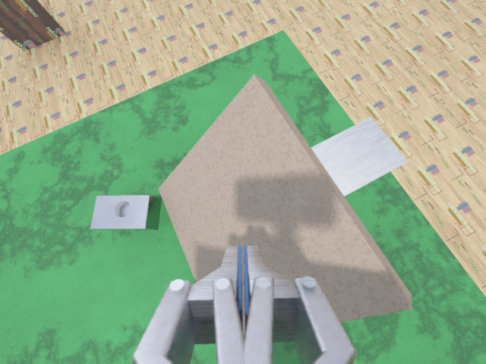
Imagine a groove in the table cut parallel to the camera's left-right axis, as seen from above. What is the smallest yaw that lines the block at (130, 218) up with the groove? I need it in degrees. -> 0
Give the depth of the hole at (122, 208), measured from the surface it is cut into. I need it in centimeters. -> 0.8
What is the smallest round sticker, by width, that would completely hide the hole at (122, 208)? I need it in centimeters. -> 1.8
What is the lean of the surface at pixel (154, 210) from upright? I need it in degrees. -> 0
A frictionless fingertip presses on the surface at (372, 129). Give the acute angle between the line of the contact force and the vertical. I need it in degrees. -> 0
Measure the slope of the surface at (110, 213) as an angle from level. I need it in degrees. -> 0
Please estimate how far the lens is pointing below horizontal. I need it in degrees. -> 73
